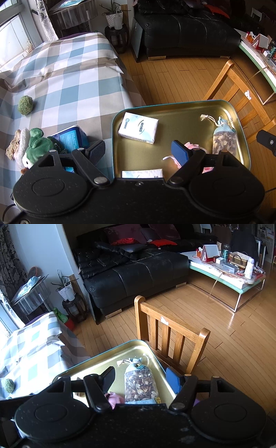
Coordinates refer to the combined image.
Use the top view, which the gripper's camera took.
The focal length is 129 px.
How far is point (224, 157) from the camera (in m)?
0.07
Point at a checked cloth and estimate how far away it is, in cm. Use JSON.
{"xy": [72, 82], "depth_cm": 34.9}
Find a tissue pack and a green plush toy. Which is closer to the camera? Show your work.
Tissue pack: pixel (138, 127), depth ≈ 24.8 cm
Green plush toy: pixel (34, 146), depth ≈ 14.2 cm
Compare the depths: 14.2 < 24.8
Closer: green plush toy
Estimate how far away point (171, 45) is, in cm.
83.4
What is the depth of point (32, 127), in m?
0.28
